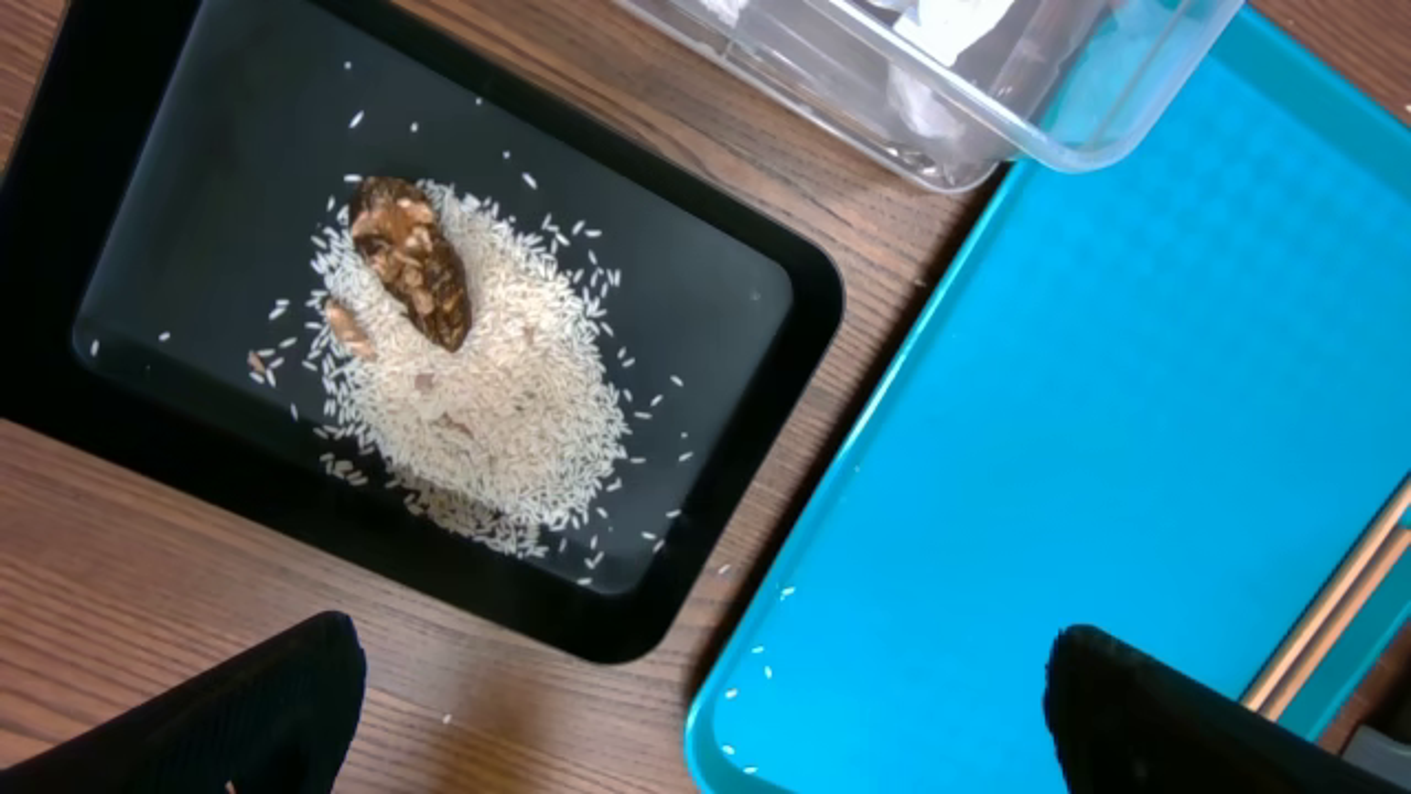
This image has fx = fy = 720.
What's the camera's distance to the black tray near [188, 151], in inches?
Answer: 10.4 in.
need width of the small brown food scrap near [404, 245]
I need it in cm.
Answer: 2.7 cm.
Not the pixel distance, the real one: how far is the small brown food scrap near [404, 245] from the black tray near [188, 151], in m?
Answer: 0.091 m.
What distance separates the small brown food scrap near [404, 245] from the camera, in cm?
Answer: 25.9 cm.
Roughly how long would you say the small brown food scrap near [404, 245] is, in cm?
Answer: 6.9 cm.
